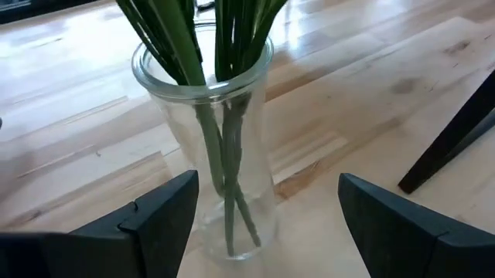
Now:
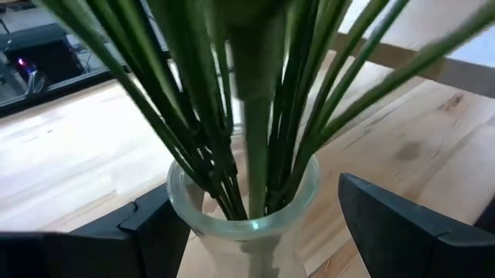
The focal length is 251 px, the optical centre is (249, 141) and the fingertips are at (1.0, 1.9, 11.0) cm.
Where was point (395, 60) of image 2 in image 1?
out of view
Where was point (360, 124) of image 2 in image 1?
[362, 60]
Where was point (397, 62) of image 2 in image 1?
out of view
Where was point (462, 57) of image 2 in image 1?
out of view
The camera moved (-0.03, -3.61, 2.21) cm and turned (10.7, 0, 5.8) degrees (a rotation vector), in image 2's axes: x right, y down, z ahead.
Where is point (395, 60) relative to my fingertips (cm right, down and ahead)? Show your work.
Match in image 1: out of view, so can't triangulate
Estimated depth ~ 12.6 cm
Right of the camera = (x - centre x) * depth / focal length = (395 - 249) * 12.6 / 251 = 7.3 cm
Down from the camera = (y - centre y) * depth / focal length = (60 - 141) * 12.6 / 251 = -4.1 cm
From the fingertips = (right, down, depth) - fingertips = (7.3, -4.1, 12.6) - (1.0, 1.9, 11.0) = (6.3, -6.0, 1.6) cm
Between the fingers? no
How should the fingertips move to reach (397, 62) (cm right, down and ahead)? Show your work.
Match in image 1: out of view, so can't triangulate
Estimated depth ~ 12.6 cm
Right of the camera = (x - centre x) * depth / focal length = (397 - 249) * 12.6 / 251 = 7.4 cm
Down from the camera = (y - centre y) * depth / focal length = (62 - 141) * 12.6 / 251 = -4.0 cm
From the fingertips = (right, down, depth) - fingertips = (7.4, -4.0, 12.6) - (1.0, 1.9, 11.0) = (6.4, -5.9, 1.6) cm
Between the fingers? no
